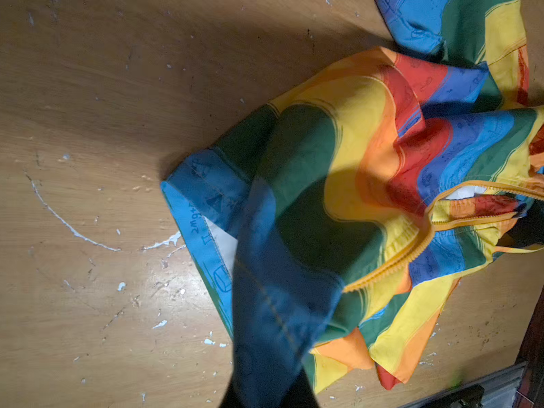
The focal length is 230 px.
the point at (162, 32) z-depth (inches)	6.2
the point at (100, 112) z-depth (inches)	5.9
the point at (279, 101) z-depth (inches)	7.5
the point at (187, 262) z-depth (inches)	7.6
the point at (466, 43) z-depth (inches)	9.7
the point at (480, 244) z-depth (inches)	12.4
